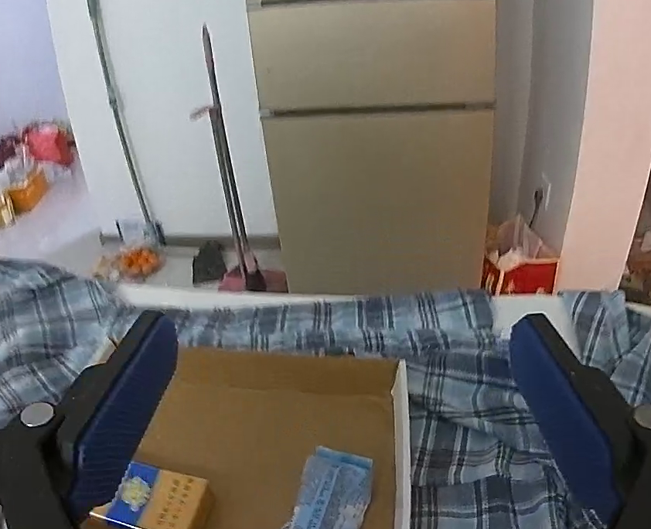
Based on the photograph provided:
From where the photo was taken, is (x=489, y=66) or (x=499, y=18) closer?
(x=489, y=66)

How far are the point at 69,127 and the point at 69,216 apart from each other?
1093mm

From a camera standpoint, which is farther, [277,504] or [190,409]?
[190,409]

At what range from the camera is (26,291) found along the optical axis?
431mm

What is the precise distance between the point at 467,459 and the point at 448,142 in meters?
0.822

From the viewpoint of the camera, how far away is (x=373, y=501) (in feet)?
0.943

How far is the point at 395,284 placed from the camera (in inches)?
49.24

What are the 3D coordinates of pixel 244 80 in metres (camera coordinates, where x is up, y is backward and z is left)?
(0.601, -1.469, 0.272)

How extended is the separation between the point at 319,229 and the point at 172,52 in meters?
0.837

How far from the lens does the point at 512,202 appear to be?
64.77 inches

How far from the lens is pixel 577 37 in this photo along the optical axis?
95.7 centimetres

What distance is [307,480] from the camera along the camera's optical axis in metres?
0.279

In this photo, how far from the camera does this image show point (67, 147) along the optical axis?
2754 mm

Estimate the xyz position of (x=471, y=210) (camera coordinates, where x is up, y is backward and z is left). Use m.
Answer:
(0.123, -1.094, -0.348)

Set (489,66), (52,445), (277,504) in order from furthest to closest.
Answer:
(489,66), (277,504), (52,445)

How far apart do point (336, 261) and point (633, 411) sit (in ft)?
3.798

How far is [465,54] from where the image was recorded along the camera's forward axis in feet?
2.890

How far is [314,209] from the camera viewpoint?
45.01 inches

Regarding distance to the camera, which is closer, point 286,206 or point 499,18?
point 286,206

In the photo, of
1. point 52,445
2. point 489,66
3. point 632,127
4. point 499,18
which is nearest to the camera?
point 52,445

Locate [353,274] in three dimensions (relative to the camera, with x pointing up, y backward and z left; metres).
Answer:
(-0.028, -1.249, -0.074)

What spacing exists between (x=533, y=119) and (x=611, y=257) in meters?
0.511

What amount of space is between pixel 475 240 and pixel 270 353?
90.1 cm
